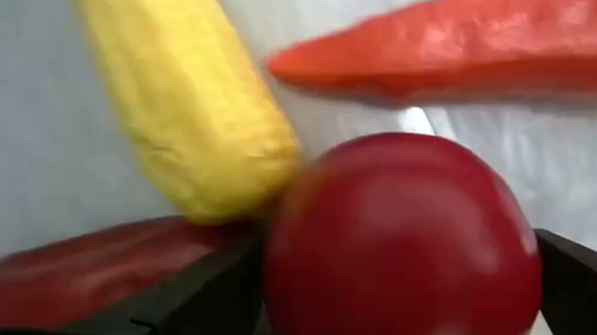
1. Which sideways direction, right or left, would not bring the gripper nearer to the yellow corn cob as the camera sees it?
right
2. If the yellow corn cob and the red carrot traded places in a tray, with the yellow corn cob moving to where the red carrot is, which way in the image would the yellow corn cob move, right or left?
right
3. Sweeping your eyes across from the right edge, would the red carrot be seen before or after the midpoint?
before
